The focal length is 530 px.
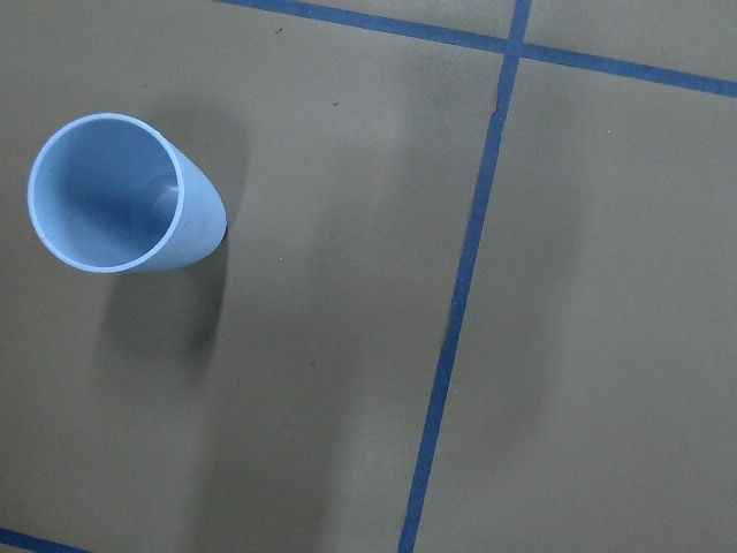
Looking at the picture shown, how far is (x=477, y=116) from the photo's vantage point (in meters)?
0.356

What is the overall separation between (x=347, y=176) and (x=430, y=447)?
0.188m

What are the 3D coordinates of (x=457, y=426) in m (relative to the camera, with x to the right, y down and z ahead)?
(0.058, 0.100, 0.349)

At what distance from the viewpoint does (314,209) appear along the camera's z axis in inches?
14.15

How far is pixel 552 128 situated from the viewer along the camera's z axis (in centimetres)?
35.3

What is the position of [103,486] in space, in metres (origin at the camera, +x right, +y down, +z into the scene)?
(-0.181, 0.144, 0.360)

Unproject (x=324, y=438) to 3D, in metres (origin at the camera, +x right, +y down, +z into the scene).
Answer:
(-0.030, 0.109, 0.353)

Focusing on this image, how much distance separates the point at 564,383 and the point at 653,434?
65 mm

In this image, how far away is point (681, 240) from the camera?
34.6 centimetres

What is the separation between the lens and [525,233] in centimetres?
35.1

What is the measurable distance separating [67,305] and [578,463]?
358 mm

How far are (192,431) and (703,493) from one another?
13.17 inches

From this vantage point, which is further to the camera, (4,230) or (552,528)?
(4,230)

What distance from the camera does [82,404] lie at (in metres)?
0.363

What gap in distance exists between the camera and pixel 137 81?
370 mm

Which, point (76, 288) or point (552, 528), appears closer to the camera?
point (552, 528)

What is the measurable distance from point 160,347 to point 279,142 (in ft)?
0.528

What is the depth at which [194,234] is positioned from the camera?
0.291m

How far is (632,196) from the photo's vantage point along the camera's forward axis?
349 millimetres

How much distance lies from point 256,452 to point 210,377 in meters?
0.059
